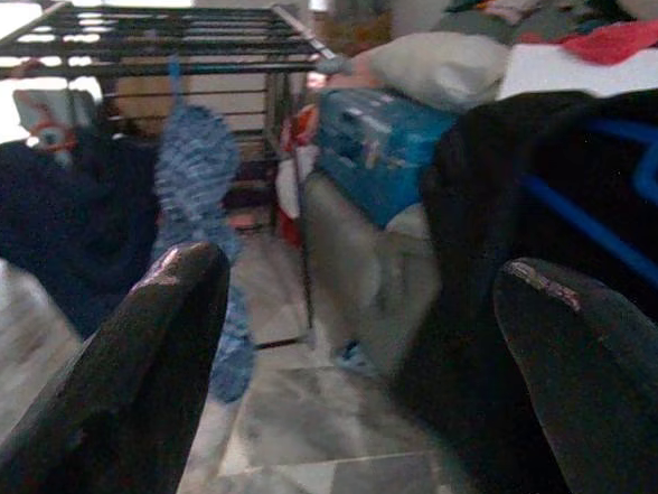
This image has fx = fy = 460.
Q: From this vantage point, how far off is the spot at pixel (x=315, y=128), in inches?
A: Approx. 47 inches
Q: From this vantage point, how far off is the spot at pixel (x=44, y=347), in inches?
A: Approx. 41 inches
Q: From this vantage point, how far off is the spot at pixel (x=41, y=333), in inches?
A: Approx. 43 inches
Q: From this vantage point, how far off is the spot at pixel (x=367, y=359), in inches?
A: Approx. 44 inches
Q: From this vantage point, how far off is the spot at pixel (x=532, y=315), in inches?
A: Approx. 3 inches
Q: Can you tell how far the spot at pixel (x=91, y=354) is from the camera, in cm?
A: Approx. 6 centimetres
